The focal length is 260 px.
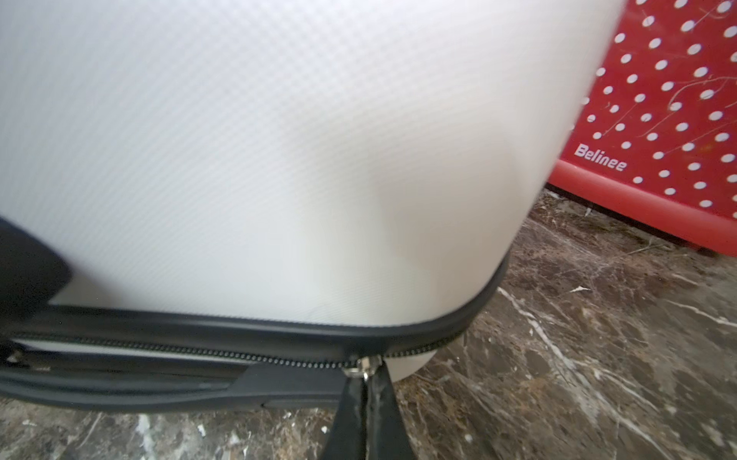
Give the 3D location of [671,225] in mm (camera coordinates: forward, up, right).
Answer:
(240, 2, 283)

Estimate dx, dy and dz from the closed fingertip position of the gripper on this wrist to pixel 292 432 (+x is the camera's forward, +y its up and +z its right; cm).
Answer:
(5.8, -6.3, -4.5)

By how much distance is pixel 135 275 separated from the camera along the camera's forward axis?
62 mm

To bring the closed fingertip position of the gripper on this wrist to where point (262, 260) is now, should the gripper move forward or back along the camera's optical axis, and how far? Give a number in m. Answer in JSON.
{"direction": "back", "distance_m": 0.033}

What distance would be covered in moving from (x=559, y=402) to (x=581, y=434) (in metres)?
0.016

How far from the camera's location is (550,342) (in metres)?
0.191

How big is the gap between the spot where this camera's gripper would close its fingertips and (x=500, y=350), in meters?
0.136

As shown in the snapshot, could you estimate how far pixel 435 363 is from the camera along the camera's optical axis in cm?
18.0

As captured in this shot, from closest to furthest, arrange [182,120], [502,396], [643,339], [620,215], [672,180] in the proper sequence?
[182,120]
[502,396]
[643,339]
[672,180]
[620,215]

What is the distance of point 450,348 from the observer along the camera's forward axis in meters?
0.187

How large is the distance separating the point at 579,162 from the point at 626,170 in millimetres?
37

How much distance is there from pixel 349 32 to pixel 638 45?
1.017ft

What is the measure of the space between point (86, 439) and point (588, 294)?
36.4 cm

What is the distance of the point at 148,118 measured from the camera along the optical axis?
0.148 ft

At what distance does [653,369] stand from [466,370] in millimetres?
130

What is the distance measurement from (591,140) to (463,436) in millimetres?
280

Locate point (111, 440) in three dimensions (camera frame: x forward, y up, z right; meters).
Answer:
(0.152, -0.116, -0.151)

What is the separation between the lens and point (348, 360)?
0.270ft

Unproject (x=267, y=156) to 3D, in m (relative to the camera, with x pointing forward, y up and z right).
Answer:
(0.048, 0.012, -0.018)

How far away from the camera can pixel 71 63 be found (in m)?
0.041

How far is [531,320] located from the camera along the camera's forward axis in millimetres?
202

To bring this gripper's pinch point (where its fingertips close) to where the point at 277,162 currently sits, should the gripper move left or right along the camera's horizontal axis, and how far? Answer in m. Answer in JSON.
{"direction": "left", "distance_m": 0.017}

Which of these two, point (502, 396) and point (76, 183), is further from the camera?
point (502, 396)

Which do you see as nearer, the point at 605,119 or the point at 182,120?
the point at 182,120

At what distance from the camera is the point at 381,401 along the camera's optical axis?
0.068 m

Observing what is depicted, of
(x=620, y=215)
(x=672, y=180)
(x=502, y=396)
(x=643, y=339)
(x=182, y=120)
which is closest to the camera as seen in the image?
(x=182, y=120)
